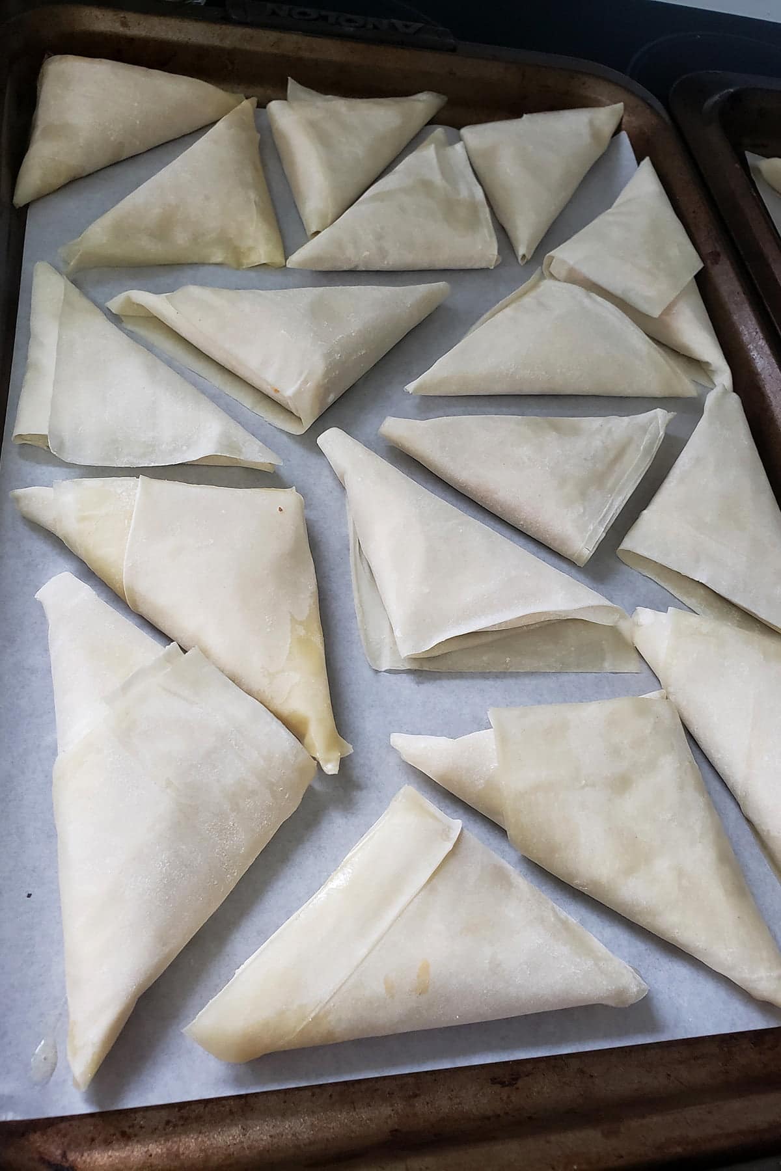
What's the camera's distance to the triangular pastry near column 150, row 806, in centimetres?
32.6

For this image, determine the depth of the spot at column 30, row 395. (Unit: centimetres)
39.2

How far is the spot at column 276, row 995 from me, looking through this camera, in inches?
12.2

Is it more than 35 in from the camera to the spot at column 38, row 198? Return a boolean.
false

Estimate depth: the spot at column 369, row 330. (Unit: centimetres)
42.8

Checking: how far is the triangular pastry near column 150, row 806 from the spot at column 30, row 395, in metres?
0.141

